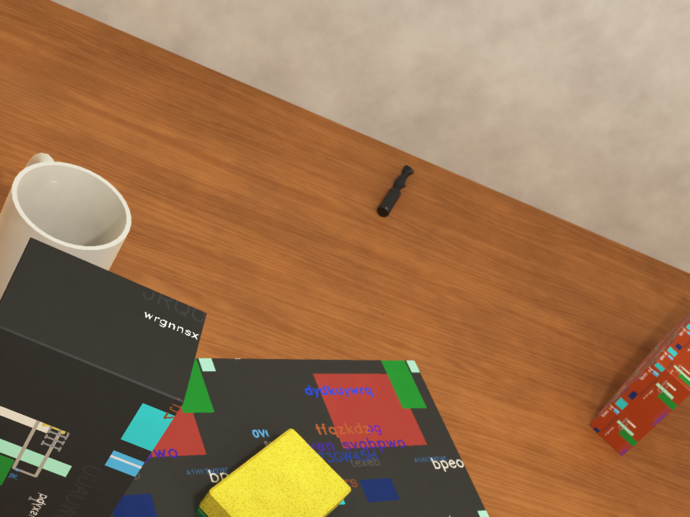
I'd like to know the distance between the spot at x=495, y=248 and the sponge located at x=277, y=484.
(A) 63 cm
(B) 90 cm
(C) 44 cm
C
For this photo, is the spot at x=495, y=248 or the sponge located at x=277, y=484 closer to the camera?
(A) the sponge located at x=277, y=484
(B) the spot at x=495, y=248
A
Looking at this photo, is the spot at x=490, y=493 farther from the camera than the spot at x=510, y=122?
(A) Yes
(B) No
B
Hey, which is nearer the camera, the spot at x=430, y=195 or the spot at x=264, y=268?
(A) the spot at x=430, y=195
(B) the spot at x=264, y=268
B
Is the camera more than 44 cm away from the spot at x=666, y=393?
(A) No
(B) Yes
B
